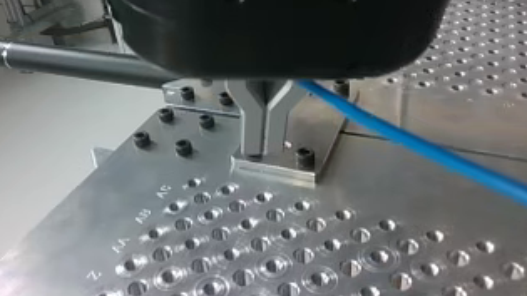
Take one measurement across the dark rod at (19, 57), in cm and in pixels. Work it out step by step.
Actual size: about 2.8 cm
Edge pixels: (18, 69), (22, 43)
Apparent size = sqrt((22 - 18)^2 + (69 - 43)^2) = 26 px
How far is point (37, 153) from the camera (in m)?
1.573
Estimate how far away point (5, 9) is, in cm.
198.2
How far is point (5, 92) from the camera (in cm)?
194.9
